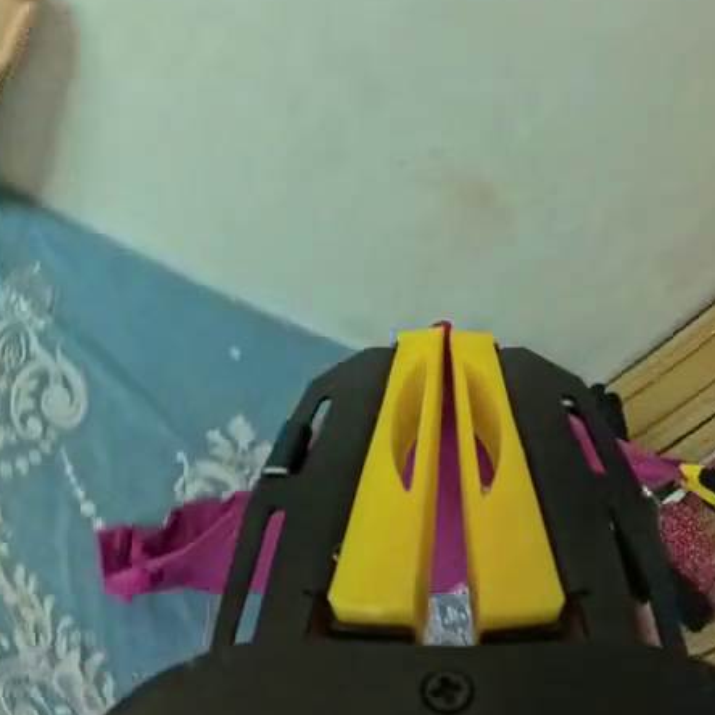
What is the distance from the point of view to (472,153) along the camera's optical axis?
30.10 inches

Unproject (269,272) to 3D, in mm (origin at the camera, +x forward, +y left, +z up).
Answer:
(887, 176, 165)

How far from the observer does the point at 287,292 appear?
0.933 metres

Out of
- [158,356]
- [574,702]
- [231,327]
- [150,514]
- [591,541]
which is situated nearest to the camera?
[574,702]

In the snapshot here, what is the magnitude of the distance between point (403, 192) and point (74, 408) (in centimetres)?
64.4

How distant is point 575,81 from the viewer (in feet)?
2.181

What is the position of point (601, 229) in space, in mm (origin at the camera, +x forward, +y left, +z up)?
(972, -589, 319)

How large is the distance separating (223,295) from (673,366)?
1.511 metres

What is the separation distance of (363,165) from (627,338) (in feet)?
3.914

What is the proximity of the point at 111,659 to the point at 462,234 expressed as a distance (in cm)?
91.9

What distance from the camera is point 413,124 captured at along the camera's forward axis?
27.73 inches

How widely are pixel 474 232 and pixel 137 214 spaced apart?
0.656 metres

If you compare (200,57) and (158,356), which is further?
(158,356)

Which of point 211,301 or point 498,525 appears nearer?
point 498,525

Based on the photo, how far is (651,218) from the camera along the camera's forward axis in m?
0.973

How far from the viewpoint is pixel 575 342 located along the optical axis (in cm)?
134.5

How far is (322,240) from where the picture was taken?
0.857 meters

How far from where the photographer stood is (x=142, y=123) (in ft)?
2.002

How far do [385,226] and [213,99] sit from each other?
397 mm

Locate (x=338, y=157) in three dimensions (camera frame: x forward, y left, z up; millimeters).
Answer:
(728, 40, 337)

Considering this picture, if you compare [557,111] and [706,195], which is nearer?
[557,111]

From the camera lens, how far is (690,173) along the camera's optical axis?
0.868m

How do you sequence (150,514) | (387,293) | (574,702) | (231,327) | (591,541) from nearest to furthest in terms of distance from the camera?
(574,702) < (591,541) < (150,514) < (231,327) < (387,293)
